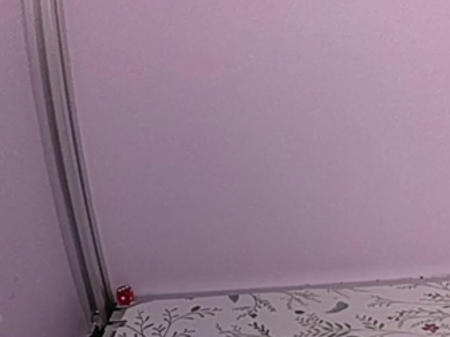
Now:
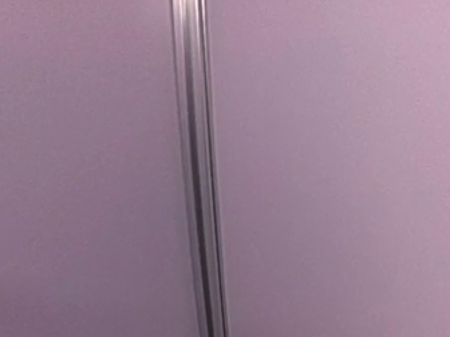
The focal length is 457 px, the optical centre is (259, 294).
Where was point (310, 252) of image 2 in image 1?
[174, 44]
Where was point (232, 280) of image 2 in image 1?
[84, 100]
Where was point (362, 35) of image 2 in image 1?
out of view
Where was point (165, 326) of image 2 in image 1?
out of view
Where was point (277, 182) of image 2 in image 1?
out of view
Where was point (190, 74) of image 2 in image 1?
out of view
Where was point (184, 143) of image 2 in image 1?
out of view
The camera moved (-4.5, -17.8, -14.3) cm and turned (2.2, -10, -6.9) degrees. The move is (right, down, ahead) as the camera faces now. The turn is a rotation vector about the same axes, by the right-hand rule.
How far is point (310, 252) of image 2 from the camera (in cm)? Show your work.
Match in image 1: (174, 44)
Lens distortion: too large to triangulate
Depth by eye ≈ 54.8 cm
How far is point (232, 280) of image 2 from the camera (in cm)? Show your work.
Match in image 1: (84, 100)
Lens distortion: too large to triangulate
Depth by eye ≈ 58.6 cm
